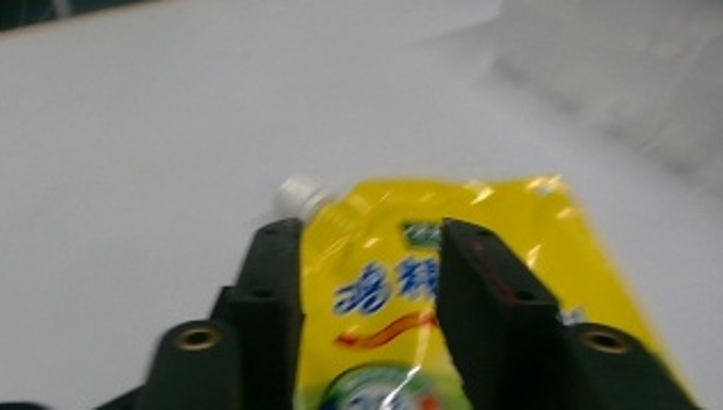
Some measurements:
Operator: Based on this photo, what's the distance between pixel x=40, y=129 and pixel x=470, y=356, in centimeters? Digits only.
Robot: 29.9
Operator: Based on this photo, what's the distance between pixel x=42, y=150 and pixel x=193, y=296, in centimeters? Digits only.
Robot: 14.5
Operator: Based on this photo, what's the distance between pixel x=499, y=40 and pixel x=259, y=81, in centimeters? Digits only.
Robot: 17.3
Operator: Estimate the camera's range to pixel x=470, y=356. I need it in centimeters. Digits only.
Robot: 8.9
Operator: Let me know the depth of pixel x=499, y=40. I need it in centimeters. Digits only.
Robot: 36.7
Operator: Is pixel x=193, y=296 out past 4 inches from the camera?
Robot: Yes.
